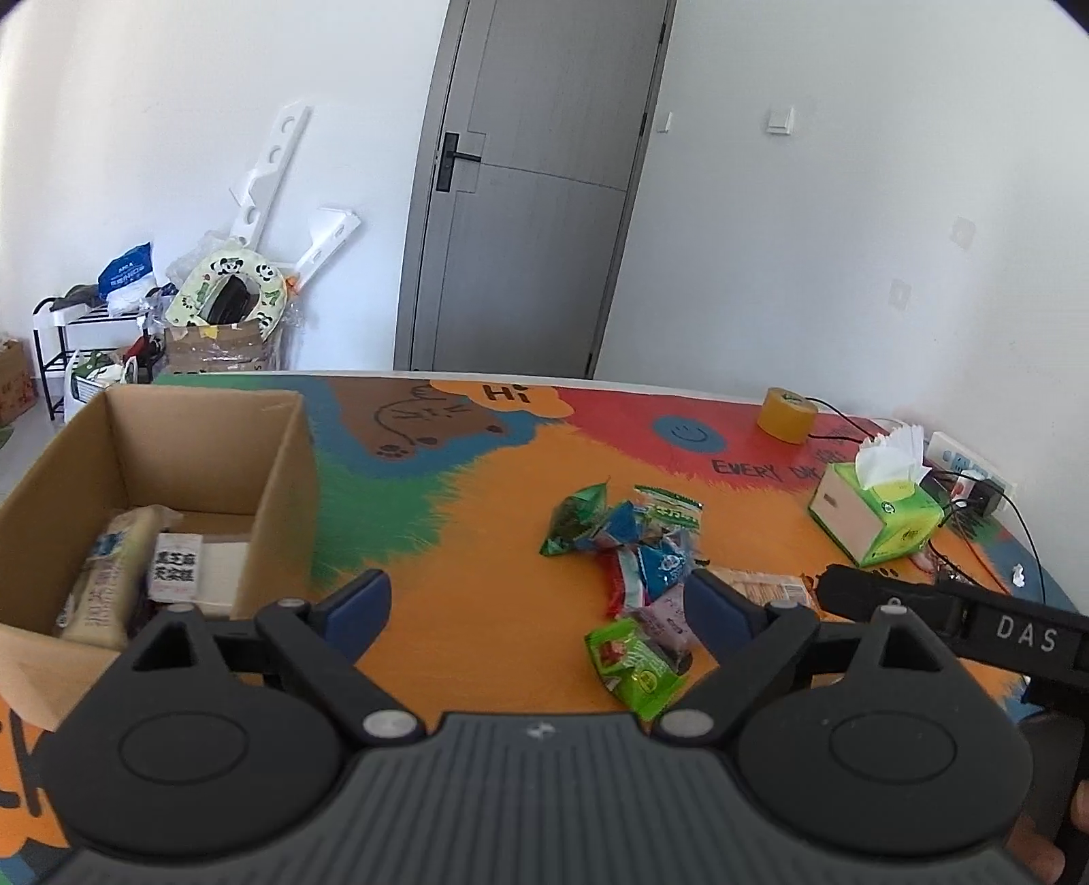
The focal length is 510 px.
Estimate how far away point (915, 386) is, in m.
0.789
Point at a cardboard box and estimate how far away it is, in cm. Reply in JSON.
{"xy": [875, 529], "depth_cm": 39.2}
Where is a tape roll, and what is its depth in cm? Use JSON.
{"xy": [788, 416], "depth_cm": 63.1}
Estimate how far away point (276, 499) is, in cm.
21.6
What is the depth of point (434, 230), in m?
1.778
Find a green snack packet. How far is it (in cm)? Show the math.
Location: (576, 517)
Edge pixels: (540, 547), (606, 492)
Span in pixels = √((606 - 540)² + (547 - 492)²) = 86 px
True span ≈ 6.3 cm
Distance from the camera = focal length × true span / span in pixels = 510 × 6.3 / 86 = 37.4 cm
